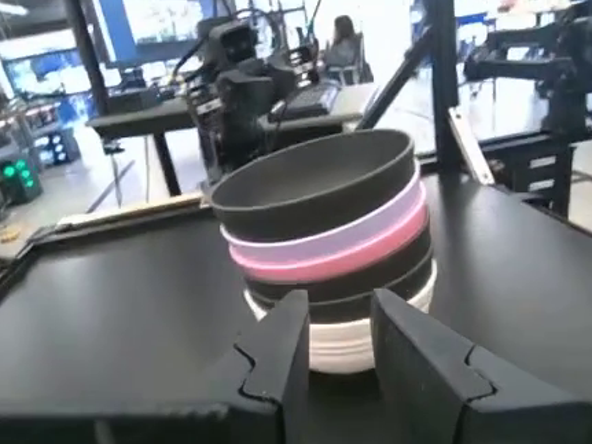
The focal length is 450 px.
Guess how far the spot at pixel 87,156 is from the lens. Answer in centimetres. ~547.3 cm.
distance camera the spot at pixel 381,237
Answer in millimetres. ~275 mm.
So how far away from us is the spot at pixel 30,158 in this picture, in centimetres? ~462.4 cm.
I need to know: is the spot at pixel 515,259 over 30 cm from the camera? Yes.
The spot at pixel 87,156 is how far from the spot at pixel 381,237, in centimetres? ~587.2 cm.
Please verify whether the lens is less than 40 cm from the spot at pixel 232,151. No.
